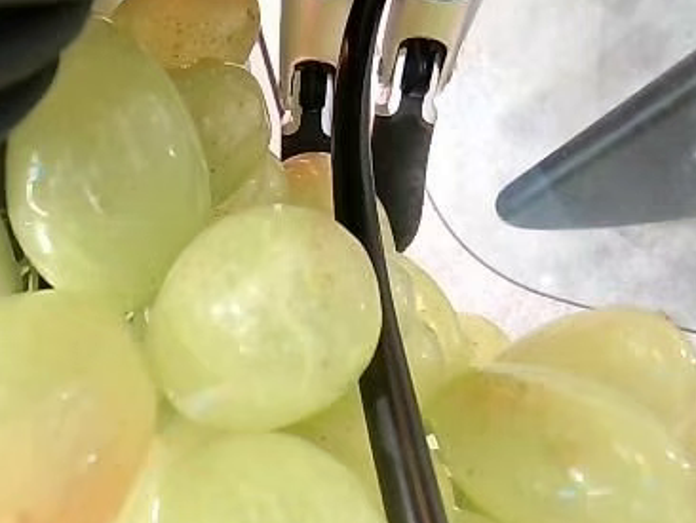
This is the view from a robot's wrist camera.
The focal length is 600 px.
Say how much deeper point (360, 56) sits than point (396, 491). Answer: 3.5 centimeters
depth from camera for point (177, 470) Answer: 7.0 centimeters
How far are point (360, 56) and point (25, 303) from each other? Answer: 6.9 centimeters
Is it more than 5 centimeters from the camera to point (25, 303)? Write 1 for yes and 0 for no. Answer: 1
